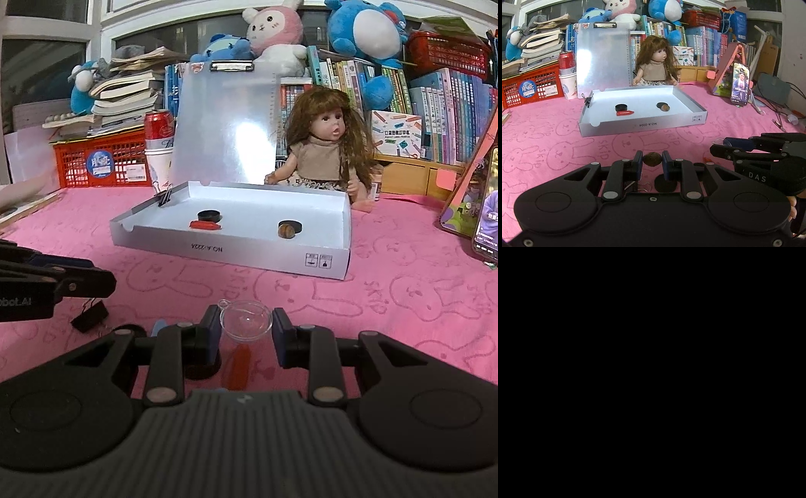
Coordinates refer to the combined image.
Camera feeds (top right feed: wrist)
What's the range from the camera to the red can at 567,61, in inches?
15.8in

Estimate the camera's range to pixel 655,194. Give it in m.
0.062m

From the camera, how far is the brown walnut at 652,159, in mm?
141mm

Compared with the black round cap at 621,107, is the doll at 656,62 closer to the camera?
nope

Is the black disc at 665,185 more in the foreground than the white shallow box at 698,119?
yep

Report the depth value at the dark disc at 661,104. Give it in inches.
16.7in

